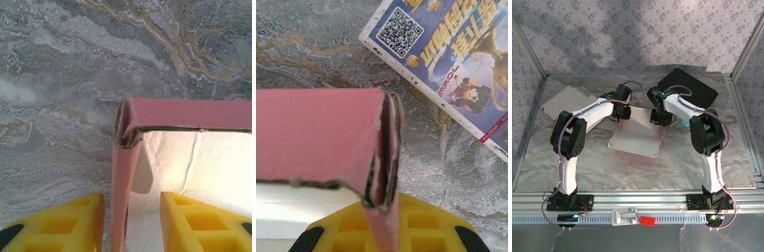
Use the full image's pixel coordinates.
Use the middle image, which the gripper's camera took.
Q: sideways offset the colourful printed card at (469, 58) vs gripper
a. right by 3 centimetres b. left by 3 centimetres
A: a
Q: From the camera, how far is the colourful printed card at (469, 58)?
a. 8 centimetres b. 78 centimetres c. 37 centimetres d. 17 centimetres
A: a
